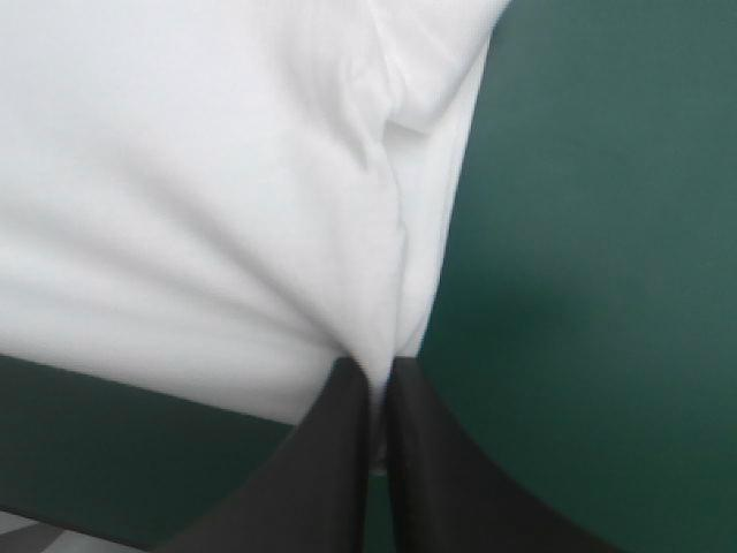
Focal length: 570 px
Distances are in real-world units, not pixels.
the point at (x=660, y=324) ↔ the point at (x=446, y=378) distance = 2.5 inches
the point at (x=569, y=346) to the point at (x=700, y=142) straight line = 2.7 inches
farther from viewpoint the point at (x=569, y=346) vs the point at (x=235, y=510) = The point at (x=569, y=346)
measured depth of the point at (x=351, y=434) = 3.4 inches
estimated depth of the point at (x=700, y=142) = 6.4 inches
